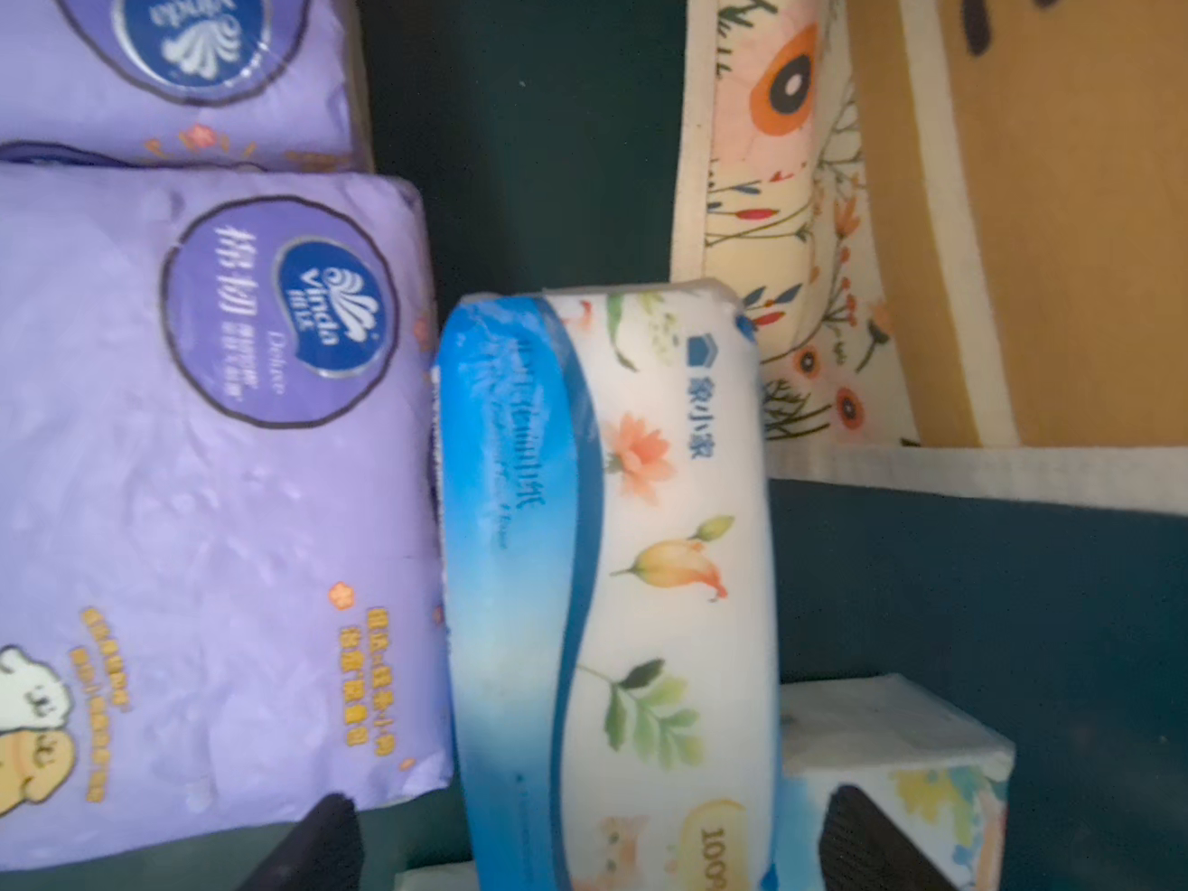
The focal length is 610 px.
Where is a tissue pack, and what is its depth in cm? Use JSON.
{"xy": [611, 633], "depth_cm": 11.9}
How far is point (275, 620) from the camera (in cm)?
12.9
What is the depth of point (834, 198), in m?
0.169
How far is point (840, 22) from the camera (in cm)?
16.3
